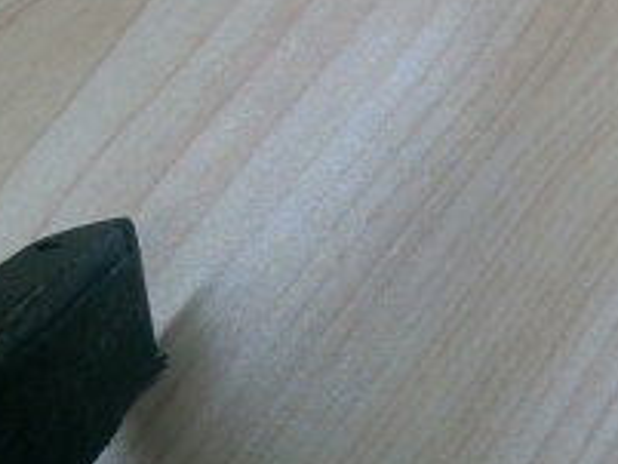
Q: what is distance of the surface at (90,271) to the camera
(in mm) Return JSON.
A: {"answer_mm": 79}
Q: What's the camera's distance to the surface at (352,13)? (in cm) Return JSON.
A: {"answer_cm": 12.2}
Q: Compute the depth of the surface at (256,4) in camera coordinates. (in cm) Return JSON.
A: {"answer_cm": 12.6}
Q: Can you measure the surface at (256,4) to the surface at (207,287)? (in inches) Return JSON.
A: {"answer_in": 2.1}
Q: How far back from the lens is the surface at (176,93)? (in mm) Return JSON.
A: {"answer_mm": 120}
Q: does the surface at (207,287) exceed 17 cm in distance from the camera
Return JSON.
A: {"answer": false}
